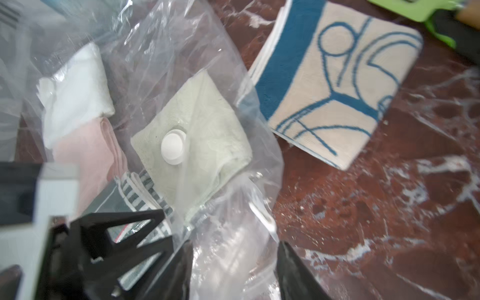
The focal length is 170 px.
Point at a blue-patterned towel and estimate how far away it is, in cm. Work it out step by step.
Pixel: (335, 86)
Edges: (267, 40), (388, 106)
Size in pixels = √((388 - 267)² + (106 - 40)²) = 138 px
Physical size ≈ 18.9 cm
Depth = focal length · physical size / size in pixels = 170 · 18.9 / 138 = 23.3 cm
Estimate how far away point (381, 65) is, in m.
0.217
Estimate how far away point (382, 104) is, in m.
0.220
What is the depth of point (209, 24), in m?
0.329
